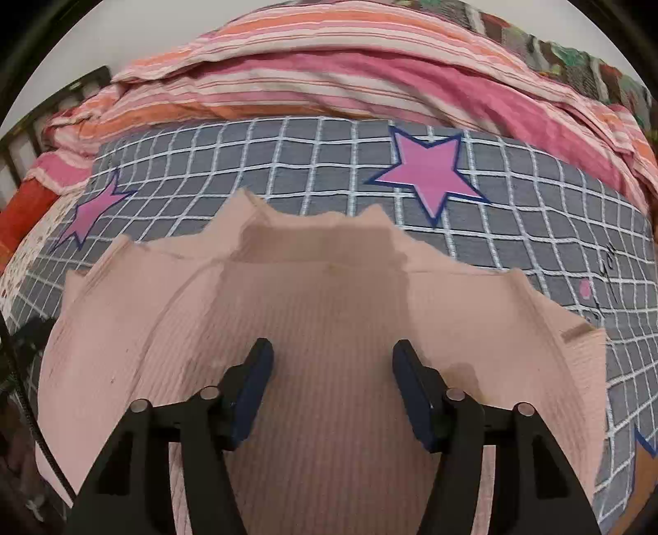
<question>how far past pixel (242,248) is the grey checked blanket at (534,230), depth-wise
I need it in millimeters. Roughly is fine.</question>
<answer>28</answer>
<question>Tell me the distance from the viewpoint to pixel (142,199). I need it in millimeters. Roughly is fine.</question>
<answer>251</answer>
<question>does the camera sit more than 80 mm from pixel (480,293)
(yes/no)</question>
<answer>Yes</answer>
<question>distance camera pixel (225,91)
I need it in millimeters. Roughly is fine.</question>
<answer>259</answer>
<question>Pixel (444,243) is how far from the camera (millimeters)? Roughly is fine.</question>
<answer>198</answer>
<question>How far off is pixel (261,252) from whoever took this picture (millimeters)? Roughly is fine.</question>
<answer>167</answer>
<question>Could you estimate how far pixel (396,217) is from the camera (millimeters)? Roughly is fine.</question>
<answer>214</answer>
